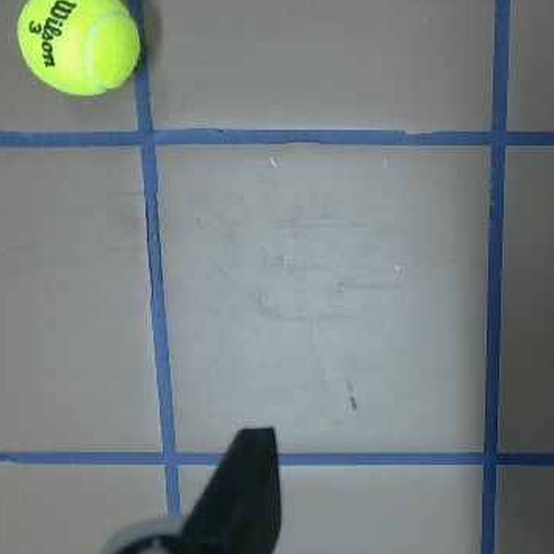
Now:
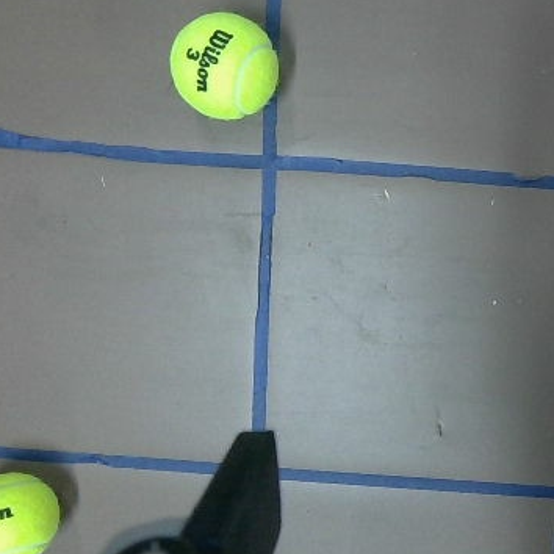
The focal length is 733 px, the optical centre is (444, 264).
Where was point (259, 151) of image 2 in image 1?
[134, 126]
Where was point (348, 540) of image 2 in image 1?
hidden
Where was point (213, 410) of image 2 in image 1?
[118, 399]
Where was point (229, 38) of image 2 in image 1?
[71, 7]
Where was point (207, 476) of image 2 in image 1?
[120, 466]
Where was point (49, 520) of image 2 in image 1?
out of view
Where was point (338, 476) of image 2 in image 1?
hidden
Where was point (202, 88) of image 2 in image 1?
[49, 63]
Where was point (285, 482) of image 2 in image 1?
[201, 467]
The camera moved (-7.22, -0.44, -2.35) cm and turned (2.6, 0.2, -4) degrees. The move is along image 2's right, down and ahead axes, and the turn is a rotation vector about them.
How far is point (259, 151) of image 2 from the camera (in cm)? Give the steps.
Match in image 1: (134, 126)
Lens distortion: small
Corrected for the turn = (134, 126) rotated by (-2.6, -0.2, 4) degrees = (143, 139)
Parallax in x = 143 - 259 = -116 px
Pixels from centre = 143 - 444 = -301 px
Depth = (focal length × move right - pixels from centre × move ahead) / parallax = (733 × (-7.22) - (-301) × (-2.35)) / (-116) = (-5292.26 - 707.35) / (-116) = -5999.61 / (-116) = 51.7 cm
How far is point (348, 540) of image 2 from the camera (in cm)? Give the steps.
Match in image 1: hidden, so can't triangulate
Estimated depth ≈ 56.9 cm
